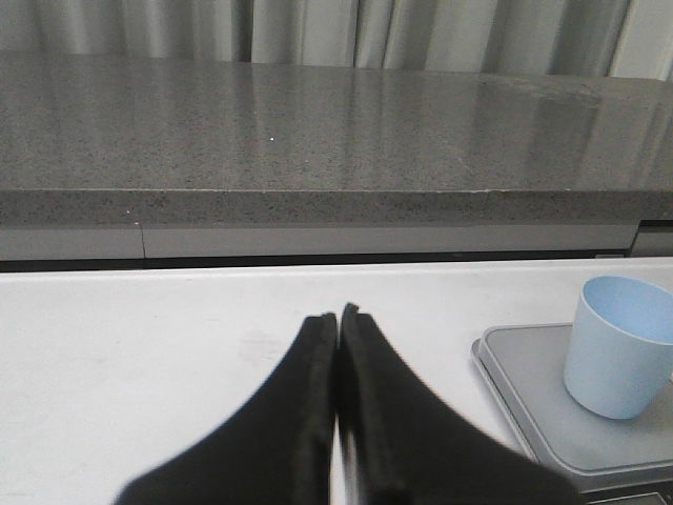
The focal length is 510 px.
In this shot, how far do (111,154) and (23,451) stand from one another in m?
0.334

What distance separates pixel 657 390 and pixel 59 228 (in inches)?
21.49

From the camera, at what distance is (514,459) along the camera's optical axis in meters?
0.065

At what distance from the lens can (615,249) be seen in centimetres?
66.3

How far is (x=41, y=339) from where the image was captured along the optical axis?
0.459m

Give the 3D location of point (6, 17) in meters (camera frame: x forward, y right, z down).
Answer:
(0.983, -0.627, -0.402)

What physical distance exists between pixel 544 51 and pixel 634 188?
0.683m

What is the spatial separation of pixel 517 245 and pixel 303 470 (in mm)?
613

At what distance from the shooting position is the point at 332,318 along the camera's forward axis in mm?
124

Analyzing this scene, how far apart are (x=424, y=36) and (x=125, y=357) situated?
3.165 feet

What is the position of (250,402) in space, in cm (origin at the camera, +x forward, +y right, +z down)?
(8.1, -1.3, 2.7)

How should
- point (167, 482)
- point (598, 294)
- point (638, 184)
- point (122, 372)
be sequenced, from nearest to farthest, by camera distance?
point (167, 482) < point (598, 294) < point (122, 372) < point (638, 184)

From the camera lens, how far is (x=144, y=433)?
1.252 feet

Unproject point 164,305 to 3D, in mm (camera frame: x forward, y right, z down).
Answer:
(511, -171, 76)

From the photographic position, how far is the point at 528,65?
1199mm

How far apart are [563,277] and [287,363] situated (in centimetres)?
58.0

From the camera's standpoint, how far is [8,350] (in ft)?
1.455

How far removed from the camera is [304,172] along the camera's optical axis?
583 mm

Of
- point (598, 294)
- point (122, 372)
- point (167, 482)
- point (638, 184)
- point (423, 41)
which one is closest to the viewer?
point (167, 482)

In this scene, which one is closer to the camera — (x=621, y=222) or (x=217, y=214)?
(x=217, y=214)

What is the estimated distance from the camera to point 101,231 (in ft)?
1.776

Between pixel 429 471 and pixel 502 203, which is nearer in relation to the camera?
pixel 429 471

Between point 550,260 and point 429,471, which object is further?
point 550,260
